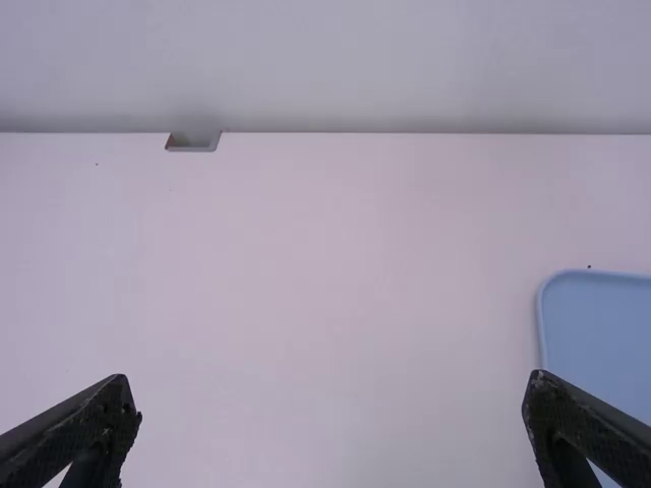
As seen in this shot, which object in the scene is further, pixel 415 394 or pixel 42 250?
pixel 42 250

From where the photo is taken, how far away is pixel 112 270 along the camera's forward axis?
391 millimetres

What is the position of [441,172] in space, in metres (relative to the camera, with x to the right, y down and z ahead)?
(0.120, -0.080, 0.416)

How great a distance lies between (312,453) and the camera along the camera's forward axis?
291 millimetres

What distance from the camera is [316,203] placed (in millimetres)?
410

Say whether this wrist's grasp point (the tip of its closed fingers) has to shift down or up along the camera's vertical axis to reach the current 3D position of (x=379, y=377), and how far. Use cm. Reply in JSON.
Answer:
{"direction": "down", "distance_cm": 6.7}

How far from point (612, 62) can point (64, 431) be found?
1.599 ft

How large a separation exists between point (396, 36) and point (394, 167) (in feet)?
0.411

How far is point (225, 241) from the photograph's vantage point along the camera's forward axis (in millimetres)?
396

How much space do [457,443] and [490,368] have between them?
2.48 inches

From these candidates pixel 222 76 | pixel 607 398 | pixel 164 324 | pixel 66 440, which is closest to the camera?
pixel 66 440

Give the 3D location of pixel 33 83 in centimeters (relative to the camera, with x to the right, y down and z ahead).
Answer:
(-35.1, -19.7, 47.1)

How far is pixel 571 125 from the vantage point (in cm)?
44.0

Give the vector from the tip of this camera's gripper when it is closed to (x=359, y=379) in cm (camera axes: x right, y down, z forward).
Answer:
(2.5, 6.9, 22.0)

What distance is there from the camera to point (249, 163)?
0.448 m

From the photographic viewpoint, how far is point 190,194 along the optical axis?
1.419 feet

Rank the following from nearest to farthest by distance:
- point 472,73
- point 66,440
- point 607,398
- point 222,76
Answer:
point 66,440 < point 607,398 < point 472,73 < point 222,76

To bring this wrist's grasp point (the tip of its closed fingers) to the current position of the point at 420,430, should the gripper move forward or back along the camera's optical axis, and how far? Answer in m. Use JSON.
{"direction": "forward", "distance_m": 0.197}

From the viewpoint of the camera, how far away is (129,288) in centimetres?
37.8

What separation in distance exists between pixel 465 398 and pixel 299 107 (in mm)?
347

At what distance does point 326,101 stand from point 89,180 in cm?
28.8

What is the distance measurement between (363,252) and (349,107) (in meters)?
0.183

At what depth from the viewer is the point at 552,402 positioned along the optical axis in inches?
3.25

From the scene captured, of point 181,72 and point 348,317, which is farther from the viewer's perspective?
point 181,72

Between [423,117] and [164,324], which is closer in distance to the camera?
[164,324]

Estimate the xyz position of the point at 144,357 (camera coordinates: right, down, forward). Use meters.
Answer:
(-0.156, 0.093, 0.341)

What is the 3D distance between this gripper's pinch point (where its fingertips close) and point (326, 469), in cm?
22.7
